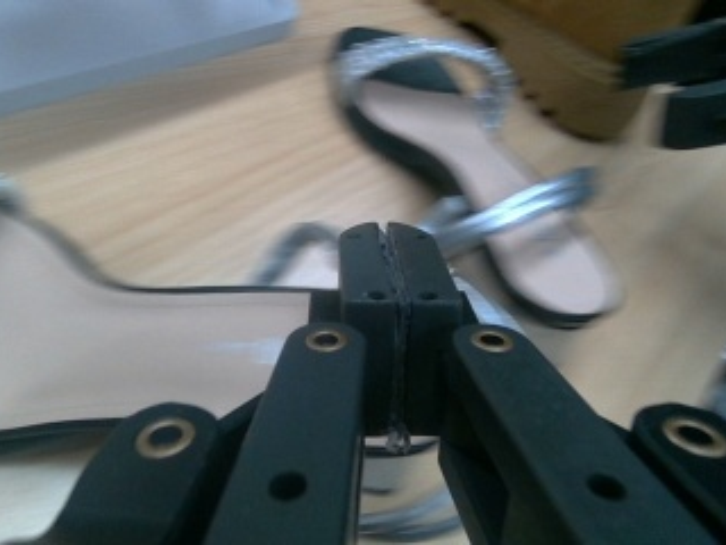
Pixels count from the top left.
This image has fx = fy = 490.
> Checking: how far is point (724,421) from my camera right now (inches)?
Its depth is about 2.4in.
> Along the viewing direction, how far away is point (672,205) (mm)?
I'd estimate 338mm.
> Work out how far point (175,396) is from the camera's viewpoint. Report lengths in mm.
Maybe 165mm.
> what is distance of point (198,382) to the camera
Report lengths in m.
The depth is 0.169m.
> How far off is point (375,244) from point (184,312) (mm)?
Around 106mm, point to point.
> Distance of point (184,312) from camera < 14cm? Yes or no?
No
